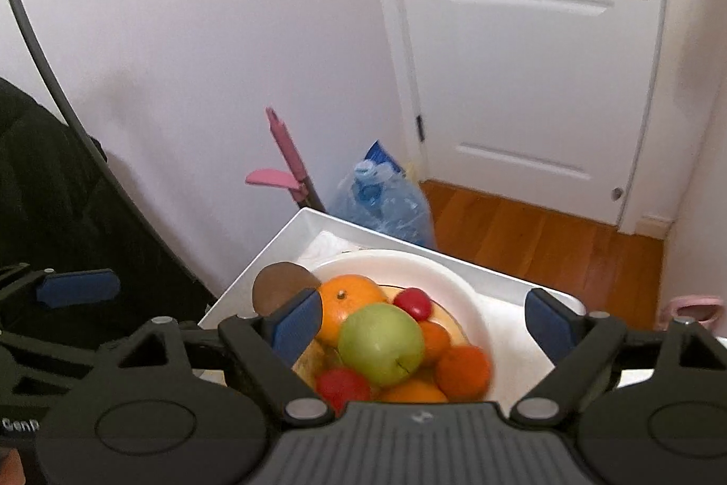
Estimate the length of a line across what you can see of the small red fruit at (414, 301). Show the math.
True size ≈ 3.0 cm
Opposite edges: (400, 291), (431, 314)
Size in pixels = √((431 - 400)² + (314 - 291)²) = 39 px
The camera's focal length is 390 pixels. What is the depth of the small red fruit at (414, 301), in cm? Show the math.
Distance = focal length · true size / size in pixels = 390 · 3.0 / 39 = 30.0 cm
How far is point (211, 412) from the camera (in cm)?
5.0
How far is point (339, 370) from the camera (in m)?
0.210
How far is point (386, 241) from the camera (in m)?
0.340
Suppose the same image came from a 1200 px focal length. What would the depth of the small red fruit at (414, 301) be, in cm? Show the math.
Distance = focal length · true size / size in pixels = 1200 · 3.0 / 39 = 92.3 cm
